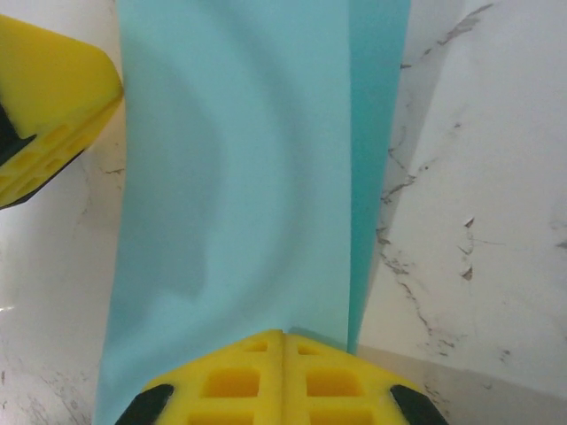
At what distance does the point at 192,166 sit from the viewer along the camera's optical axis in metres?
0.092

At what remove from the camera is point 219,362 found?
0.237 feet

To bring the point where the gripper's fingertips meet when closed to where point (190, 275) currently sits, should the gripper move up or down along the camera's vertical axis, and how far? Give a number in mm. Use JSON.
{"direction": "up", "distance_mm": 20}

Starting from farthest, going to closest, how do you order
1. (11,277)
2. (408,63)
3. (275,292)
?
(11,277) > (275,292) > (408,63)

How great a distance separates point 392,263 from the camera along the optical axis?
6.4 cm

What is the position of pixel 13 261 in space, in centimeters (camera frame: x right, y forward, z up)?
(-11.9, 15.2, -2.0)

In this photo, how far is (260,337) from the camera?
8.3cm

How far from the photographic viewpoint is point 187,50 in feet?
0.295

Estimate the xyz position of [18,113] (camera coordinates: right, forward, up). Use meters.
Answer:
(-0.067, 0.087, 0.026)

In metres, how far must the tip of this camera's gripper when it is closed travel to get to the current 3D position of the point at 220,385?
0.027

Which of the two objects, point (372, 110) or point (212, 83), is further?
point (212, 83)

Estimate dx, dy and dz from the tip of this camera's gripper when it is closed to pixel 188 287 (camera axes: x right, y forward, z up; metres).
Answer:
(-0.027, 0.003, 0.016)

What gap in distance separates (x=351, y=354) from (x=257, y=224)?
0.035 metres

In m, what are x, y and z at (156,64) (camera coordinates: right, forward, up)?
(-0.035, 0.096, 0.042)

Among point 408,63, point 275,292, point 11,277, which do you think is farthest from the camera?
point 11,277

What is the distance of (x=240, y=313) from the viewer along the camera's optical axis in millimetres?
86

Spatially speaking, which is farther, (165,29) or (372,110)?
(165,29)

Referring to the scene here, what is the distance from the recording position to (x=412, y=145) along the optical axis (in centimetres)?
6.0

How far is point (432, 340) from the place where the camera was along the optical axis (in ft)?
0.202

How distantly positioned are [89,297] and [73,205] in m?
0.033

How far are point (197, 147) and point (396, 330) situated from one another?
6.4cm

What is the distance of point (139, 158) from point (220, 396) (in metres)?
0.069

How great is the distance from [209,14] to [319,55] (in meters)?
0.034

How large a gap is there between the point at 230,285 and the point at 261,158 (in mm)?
32

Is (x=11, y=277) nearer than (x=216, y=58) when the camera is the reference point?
No

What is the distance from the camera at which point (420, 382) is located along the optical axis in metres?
0.063

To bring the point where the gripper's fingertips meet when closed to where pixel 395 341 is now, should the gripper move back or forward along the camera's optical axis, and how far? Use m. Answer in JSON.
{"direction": "back", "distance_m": 0.028}
